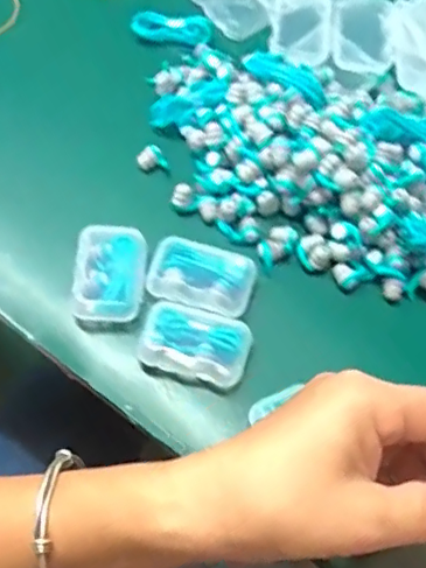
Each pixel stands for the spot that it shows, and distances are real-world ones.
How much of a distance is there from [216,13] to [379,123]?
6.00 inches

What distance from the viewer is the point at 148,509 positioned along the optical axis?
230mm

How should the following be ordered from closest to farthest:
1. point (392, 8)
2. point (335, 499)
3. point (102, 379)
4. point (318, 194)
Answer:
point (335, 499) → point (102, 379) → point (318, 194) → point (392, 8)

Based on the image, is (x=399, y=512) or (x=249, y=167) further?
(x=249, y=167)

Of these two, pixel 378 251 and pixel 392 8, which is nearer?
pixel 378 251

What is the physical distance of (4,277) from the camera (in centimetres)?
36.7

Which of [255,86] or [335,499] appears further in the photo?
[255,86]

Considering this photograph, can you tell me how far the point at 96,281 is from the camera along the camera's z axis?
352 mm

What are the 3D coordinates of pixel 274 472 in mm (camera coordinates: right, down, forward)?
(22, 67, 226)

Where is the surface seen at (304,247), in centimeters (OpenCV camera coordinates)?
(5.0, -1.9, 37.2)

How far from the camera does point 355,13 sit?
0.455 metres

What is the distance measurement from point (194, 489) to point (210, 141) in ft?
0.738

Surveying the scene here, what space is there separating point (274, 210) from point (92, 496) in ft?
0.679

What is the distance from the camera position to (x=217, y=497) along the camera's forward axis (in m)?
0.227

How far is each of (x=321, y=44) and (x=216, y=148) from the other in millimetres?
102

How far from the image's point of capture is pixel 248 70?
0.418 metres

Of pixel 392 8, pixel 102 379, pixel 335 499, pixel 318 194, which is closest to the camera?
pixel 335 499

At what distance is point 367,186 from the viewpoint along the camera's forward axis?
360mm

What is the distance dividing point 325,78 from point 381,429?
0.842 feet

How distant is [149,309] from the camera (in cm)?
34.5

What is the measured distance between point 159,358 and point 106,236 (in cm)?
7.4

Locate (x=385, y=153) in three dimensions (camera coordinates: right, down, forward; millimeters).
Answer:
(94, -69, 376)

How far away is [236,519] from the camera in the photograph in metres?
0.221
